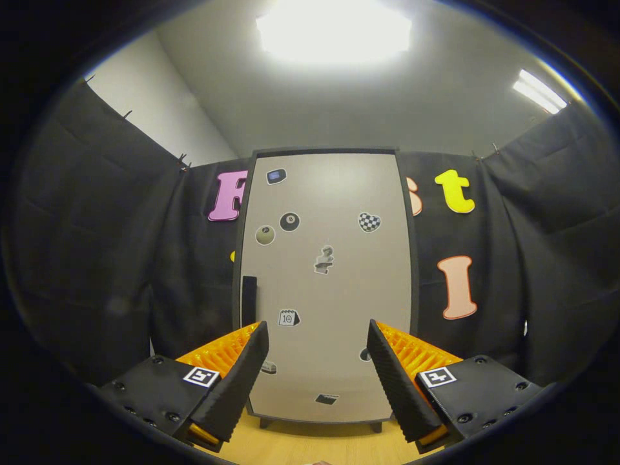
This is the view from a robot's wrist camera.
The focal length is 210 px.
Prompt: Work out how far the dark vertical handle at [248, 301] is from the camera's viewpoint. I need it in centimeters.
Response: Somewhere near 39.5 centimeters.

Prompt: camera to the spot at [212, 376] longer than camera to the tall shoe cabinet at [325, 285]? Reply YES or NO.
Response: NO

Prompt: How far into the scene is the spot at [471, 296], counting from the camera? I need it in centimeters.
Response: Looks like 67.7 centimeters.

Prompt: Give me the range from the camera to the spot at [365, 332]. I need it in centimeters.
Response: About 35.7 centimeters from the camera.

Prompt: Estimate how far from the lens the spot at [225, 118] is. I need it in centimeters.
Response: It's about 229.2 centimeters away.

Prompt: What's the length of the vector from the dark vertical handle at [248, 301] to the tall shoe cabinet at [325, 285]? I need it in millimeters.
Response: It's about 159 millimeters.

